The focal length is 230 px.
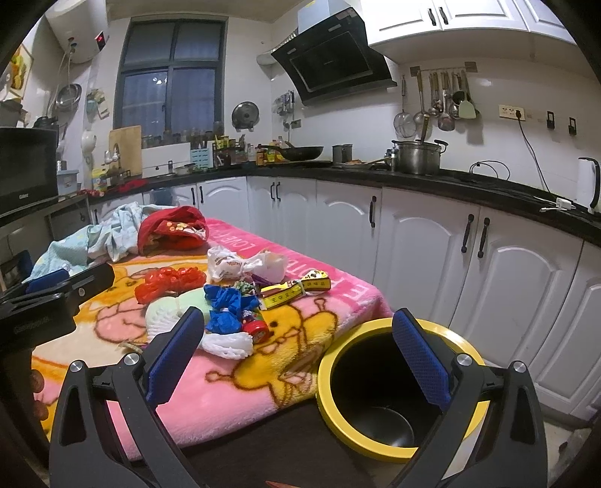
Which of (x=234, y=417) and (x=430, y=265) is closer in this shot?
(x=234, y=417)

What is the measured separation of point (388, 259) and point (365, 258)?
0.12 m

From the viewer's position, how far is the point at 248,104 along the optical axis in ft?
6.55

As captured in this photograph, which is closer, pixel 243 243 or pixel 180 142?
pixel 243 243

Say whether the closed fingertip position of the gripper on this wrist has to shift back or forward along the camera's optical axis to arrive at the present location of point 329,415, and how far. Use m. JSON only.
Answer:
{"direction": "forward", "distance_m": 0.088}

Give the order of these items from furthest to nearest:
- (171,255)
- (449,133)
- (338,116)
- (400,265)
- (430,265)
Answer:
(338,116) > (449,133) > (400,265) > (430,265) > (171,255)

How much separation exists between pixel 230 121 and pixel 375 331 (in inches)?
91.06

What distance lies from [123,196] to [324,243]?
1361 millimetres

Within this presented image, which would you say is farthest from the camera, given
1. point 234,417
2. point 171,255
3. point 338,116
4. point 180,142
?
point 180,142

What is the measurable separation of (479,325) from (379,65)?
4.659 feet

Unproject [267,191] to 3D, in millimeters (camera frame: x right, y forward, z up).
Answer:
(-215, 1547, 379)

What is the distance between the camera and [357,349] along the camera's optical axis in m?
0.36

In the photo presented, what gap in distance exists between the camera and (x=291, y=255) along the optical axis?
561 millimetres

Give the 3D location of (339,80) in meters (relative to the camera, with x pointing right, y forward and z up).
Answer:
(0.287, 1.309, 1.174)

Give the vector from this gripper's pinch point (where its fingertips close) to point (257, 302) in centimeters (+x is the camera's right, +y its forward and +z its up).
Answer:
(-5.8, 17.8, -4.0)

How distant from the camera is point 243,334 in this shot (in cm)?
24.6

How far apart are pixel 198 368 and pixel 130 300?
9.67 inches

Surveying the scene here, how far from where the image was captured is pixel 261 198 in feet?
5.37

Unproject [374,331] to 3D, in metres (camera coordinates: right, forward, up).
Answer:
(0.135, 0.374, -0.151)

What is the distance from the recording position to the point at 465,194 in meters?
0.55

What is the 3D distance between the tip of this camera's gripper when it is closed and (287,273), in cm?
34.8

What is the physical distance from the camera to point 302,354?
28.1cm

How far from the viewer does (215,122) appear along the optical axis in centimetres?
200.0

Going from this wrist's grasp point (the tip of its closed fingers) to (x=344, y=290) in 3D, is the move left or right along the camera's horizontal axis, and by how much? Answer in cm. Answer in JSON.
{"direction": "right", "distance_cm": 8.3}

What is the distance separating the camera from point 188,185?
1.49 metres

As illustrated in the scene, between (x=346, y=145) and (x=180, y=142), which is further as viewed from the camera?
(x=180, y=142)

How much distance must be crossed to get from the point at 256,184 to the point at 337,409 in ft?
5.30
